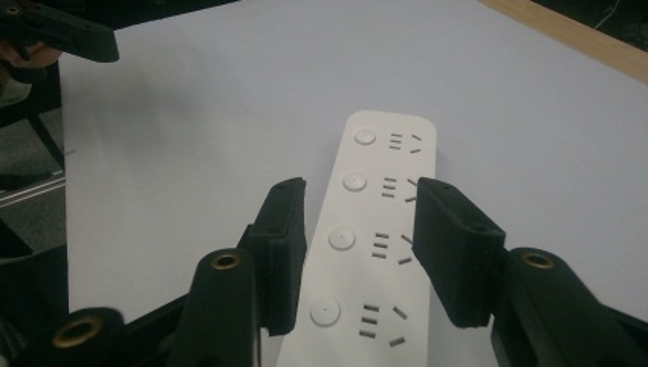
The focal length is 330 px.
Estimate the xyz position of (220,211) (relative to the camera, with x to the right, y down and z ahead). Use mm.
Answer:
(-76, 21, 246)

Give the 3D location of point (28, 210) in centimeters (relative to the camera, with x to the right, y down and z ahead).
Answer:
(-103.8, 9.5, 115.9)

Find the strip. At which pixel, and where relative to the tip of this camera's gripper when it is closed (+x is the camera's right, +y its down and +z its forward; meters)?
[375, 254], offset (0.020, 0.034, 0.074)

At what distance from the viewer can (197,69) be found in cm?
36.6

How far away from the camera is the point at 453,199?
3.42 inches

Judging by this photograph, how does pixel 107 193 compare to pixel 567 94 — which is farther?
pixel 567 94

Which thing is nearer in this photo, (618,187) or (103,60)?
(103,60)

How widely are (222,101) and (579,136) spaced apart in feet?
1.073

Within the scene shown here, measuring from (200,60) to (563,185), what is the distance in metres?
0.373

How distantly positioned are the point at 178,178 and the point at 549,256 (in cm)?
25.9

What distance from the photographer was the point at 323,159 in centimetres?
27.6

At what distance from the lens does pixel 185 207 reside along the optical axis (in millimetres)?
249

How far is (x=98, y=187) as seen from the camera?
263mm

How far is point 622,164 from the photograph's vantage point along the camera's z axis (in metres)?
0.264

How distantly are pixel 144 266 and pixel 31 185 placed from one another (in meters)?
1.397

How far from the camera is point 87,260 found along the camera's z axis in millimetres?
223

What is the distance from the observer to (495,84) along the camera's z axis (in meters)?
0.333

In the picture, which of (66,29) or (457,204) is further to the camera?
(66,29)
